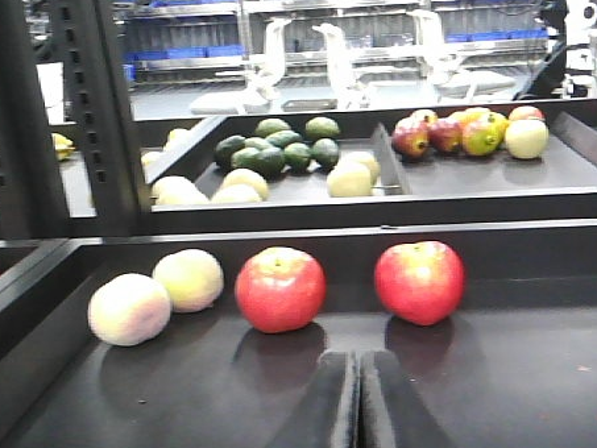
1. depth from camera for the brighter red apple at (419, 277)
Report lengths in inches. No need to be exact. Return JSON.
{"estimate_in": 27}
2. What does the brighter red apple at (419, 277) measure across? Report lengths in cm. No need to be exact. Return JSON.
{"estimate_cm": 10}
